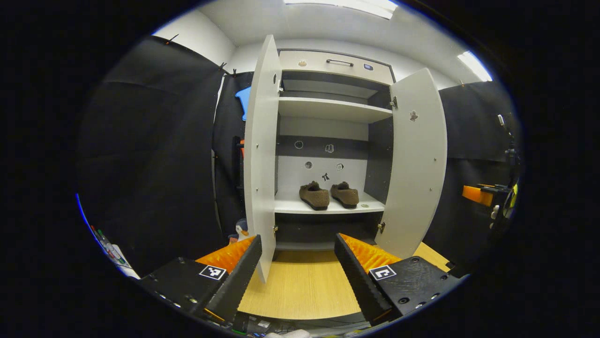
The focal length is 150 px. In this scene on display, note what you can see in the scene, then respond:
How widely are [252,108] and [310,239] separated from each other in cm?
64.5

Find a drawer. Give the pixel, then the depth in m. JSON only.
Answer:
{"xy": [335, 63], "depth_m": 0.425}

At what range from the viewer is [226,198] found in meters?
1.035

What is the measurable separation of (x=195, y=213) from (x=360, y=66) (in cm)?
129.2

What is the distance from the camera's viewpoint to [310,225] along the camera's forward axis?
0.752m

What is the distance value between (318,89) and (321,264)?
964mm

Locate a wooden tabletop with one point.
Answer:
[300, 286]

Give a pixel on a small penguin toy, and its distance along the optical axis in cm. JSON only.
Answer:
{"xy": [241, 230], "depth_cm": 60.5}

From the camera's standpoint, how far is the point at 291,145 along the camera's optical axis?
75.6cm

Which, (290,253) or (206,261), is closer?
(206,261)

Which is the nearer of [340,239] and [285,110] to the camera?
[340,239]

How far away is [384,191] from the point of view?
0.572 metres

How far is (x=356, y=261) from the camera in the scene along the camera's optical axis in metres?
0.089

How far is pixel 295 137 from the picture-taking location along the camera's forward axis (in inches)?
29.55

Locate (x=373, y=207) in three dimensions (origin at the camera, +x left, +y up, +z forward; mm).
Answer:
(-299, -168, 540)

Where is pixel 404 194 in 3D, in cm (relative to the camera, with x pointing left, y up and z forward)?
(-36.2, -9.0, 42.2)

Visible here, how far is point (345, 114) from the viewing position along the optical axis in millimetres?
603

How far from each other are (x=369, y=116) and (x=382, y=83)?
0.615 ft

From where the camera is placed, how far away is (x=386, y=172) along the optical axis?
560mm

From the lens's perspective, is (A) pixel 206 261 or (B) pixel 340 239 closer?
(A) pixel 206 261
